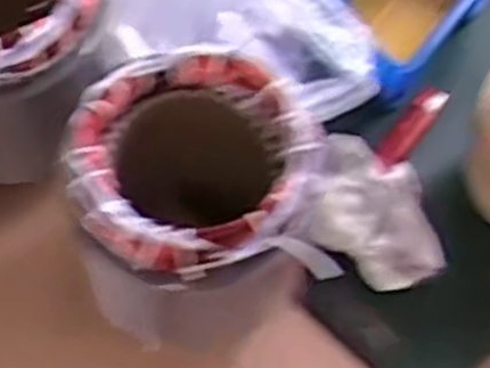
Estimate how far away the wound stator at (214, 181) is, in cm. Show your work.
Endpoints: (197, 46), (197, 352)
Physical span: about 19.4 cm
Apparent span = 352 - 46 = 306 px
Focal length: about 890 px
Distance = focal length * physical span / apparent span = 890 * 19.4 / 306 = 56.4 cm
